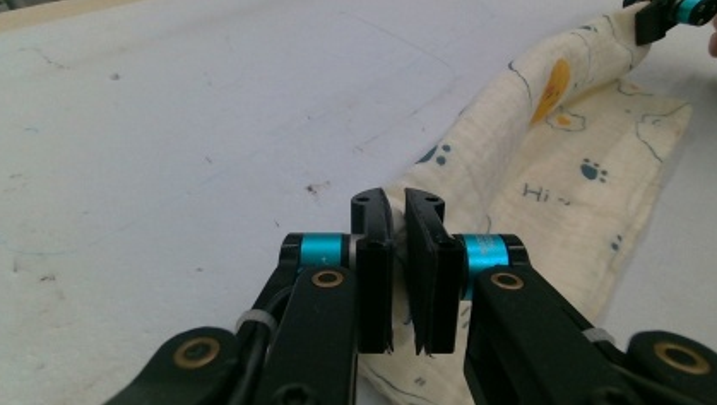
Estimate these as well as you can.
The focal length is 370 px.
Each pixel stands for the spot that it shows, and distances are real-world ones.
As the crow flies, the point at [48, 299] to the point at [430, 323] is 14.9 cm.
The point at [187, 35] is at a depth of 27.6 cm.
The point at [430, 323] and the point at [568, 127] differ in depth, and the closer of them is the point at [430, 323].
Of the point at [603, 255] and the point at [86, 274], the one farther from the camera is the point at [603, 255].
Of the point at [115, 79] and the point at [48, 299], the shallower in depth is the point at [48, 299].
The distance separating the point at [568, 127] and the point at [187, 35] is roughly 28.2 cm.
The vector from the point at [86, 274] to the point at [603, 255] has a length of 23.6 cm.
